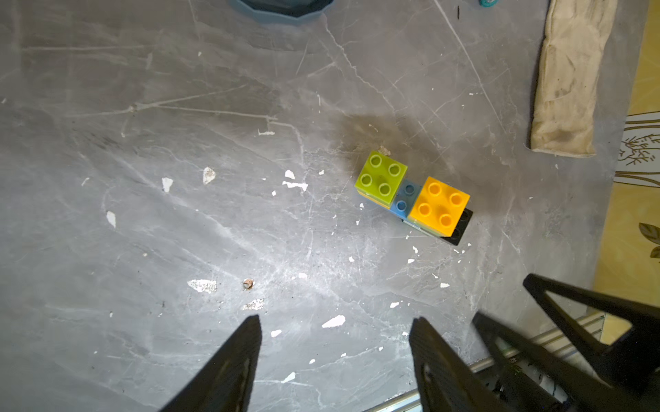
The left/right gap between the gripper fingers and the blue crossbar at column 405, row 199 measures 59 mm to the right.
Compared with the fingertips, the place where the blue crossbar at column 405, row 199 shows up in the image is higher.
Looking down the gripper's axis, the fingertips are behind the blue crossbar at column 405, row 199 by 105 mm.
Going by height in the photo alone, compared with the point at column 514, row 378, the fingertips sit higher.
